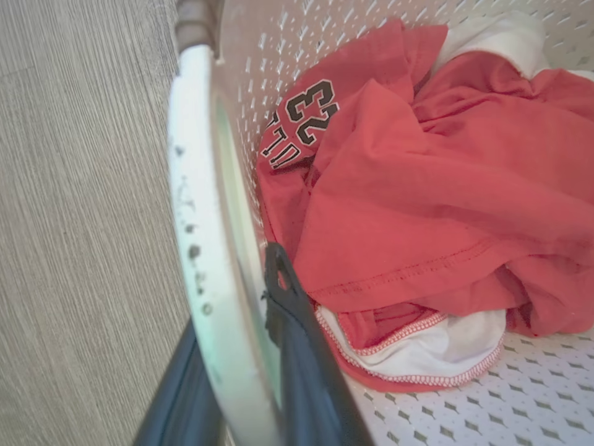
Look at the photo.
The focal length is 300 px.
**the depth at point (159,23)?
A: 11.7 centimetres B: 75.4 centimetres C: 40.5 centimetres D: 21.7 centimetres**
D

**the depth at point (166,58)?
A: 72.7 centimetres B: 22.1 centimetres C: 40.1 centimetres**
B

**the depth at point (414,272)?
A: 8.8 centimetres B: 16.1 centimetres C: 4.8 centimetres D: 29.7 centimetres**
B

**the depth at point (503,391)?
A: 57.2 centimetres B: 31.5 centimetres C: 104.1 centimetres D: 17.3 centimetres**
D

**the depth at point (383,228)?
A: 15.8 centimetres B: 48.6 centimetres C: 85.2 centimetres D: 27.7 centimetres**
A

